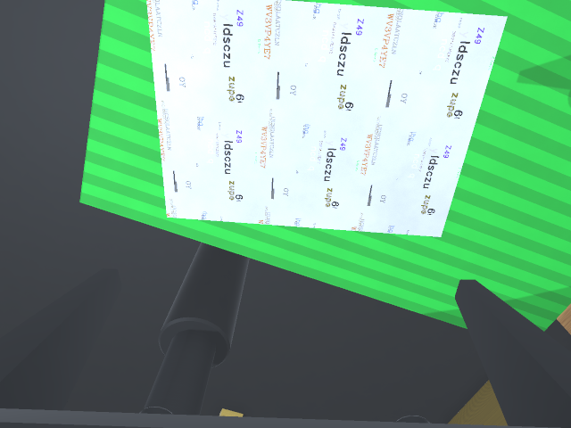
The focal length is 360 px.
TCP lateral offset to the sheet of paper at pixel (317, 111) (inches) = 0.9 right
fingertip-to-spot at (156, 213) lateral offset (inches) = 5.7 left
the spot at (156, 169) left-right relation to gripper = left
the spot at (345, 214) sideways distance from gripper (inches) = 2.2 right
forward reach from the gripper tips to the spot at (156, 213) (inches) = 10.0
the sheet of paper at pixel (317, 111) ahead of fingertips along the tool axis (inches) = 10.1
